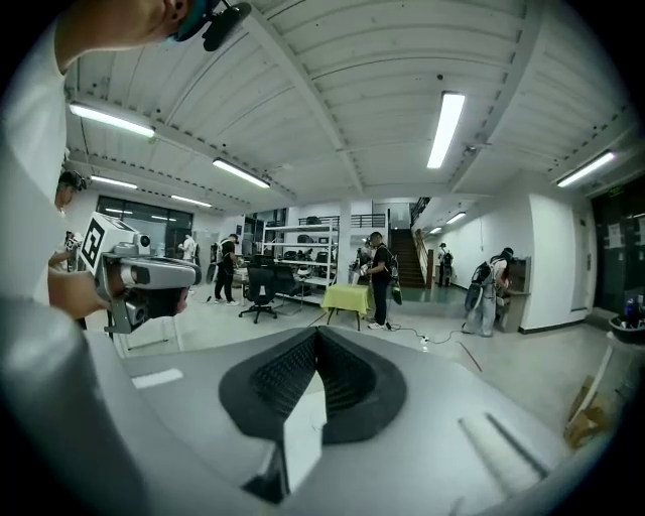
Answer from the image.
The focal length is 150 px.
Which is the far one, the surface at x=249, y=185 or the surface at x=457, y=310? The surface at x=249, y=185 sits farther back.
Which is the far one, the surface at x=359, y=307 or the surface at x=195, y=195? The surface at x=195, y=195 sits farther back.
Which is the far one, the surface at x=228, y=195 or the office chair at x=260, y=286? The surface at x=228, y=195 sits farther back.
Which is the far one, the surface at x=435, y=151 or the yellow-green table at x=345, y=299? The yellow-green table at x=345, y=299 sits farther back.
